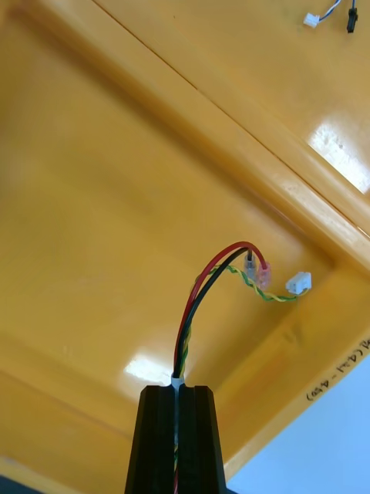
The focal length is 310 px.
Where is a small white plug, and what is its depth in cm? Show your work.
Pixel: (301, 282)
Endpoints: (287, 289), (311, 277)
Apparent size = √((311 − 287)² + (289 − 277)²) = 27 px
Real size ≈ 2.3 cm
Distance = focal length × real size ÷ apparent size = 310 × 2.3 ÷ 27 = 26.4 cm
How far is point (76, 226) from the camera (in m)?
0.237
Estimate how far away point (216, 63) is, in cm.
20.5
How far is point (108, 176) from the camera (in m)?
0.226
